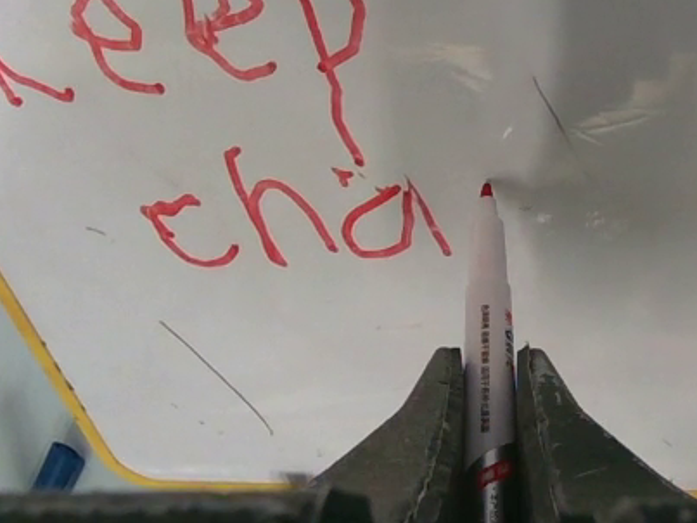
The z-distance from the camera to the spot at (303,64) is 182 mm.
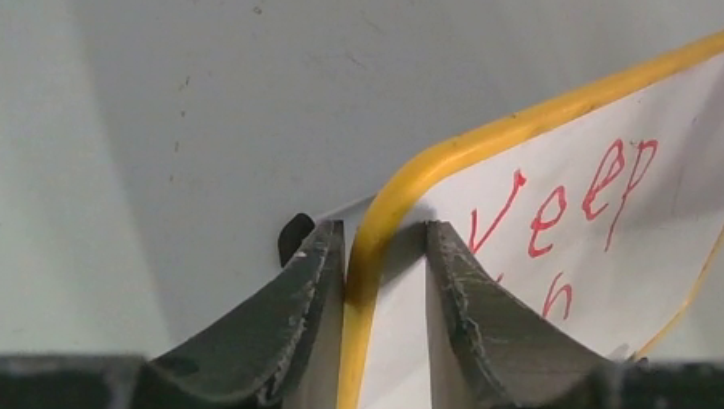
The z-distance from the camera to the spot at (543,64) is 454 mm.
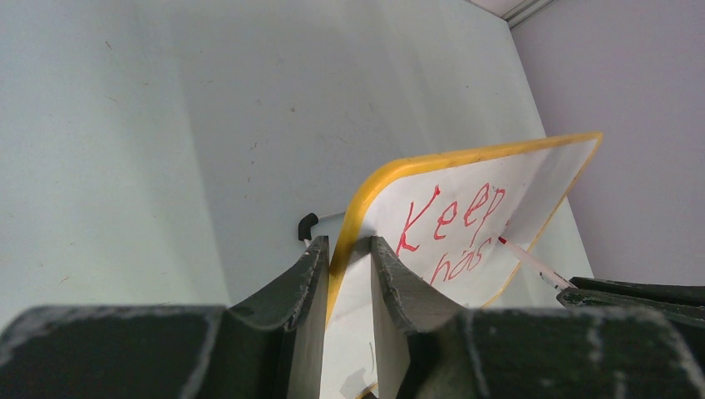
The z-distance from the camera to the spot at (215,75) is 294 mm.
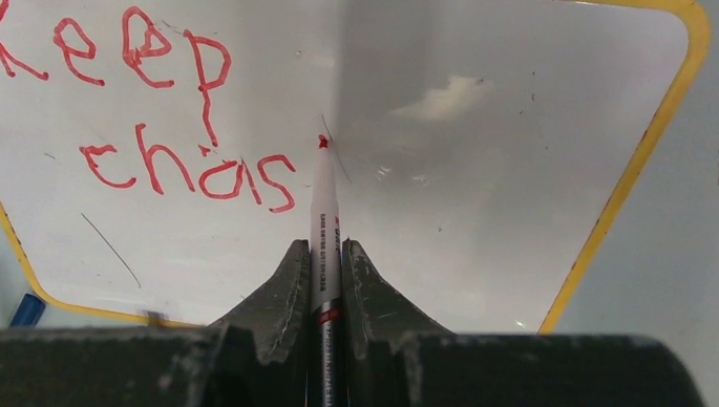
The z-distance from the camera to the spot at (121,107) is 183 mm.
